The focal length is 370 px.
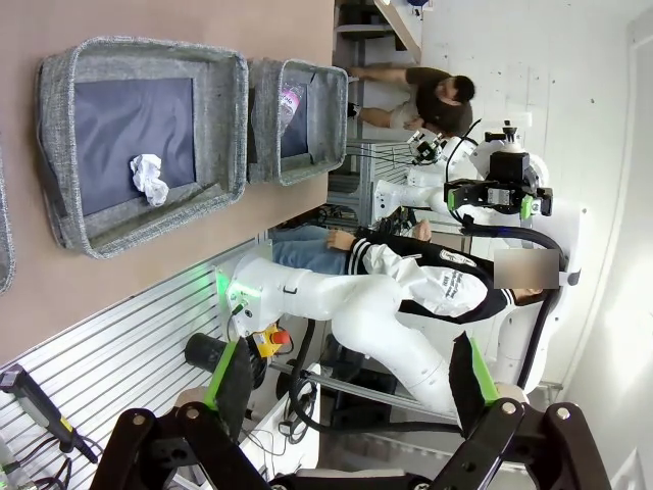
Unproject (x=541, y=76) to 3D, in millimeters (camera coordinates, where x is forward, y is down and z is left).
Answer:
(2571, -1503, -1817)

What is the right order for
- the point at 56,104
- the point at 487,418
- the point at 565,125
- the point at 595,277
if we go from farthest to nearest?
1. the point at 595,277
2. the point at 565,125
3. the point at 56,104
4. the point at 487,418

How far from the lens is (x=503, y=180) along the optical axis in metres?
0.488

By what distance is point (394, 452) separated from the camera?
3048 mm

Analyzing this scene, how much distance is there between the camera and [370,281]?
0.808 meters

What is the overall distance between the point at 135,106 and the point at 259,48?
30.6cm

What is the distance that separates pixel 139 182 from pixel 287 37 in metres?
0.466

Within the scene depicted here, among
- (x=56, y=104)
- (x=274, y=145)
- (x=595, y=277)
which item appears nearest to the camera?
(x=56, y=104)

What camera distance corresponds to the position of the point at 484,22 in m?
2.597

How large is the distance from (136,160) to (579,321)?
13.037 feet

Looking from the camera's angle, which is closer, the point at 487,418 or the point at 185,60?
the point at 487,418

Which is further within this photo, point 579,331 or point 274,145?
point 579,331

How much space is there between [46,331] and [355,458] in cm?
341.3

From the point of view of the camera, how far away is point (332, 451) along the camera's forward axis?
3218 mm

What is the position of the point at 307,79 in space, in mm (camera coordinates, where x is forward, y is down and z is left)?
(762, -381, 50)

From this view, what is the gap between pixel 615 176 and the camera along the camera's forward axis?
8.447 feet

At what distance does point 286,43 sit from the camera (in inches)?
26.59

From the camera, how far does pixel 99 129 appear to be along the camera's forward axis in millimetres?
357

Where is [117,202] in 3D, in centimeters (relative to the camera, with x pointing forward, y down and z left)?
(40.9, -6.0, 26.6)

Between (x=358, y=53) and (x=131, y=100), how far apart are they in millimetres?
3155

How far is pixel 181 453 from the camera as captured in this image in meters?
0.090

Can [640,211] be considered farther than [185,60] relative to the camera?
Yes

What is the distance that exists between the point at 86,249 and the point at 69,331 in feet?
0.969
